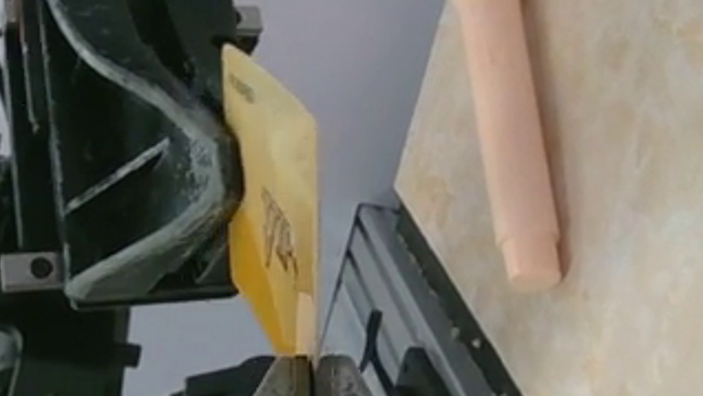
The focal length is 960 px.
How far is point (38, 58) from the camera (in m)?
0.270
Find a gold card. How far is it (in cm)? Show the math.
Location: (268, 116)
Opposite edges: (270, 76), (270, 341)
Apparent size = 341 - 76 = 265 px
Real size ≈ 5.1 cm
Depth = focal length * real size / apparent size = 960 * 5.1 / 265 = 18.5 cm
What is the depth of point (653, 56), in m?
0.412
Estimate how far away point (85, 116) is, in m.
0.264
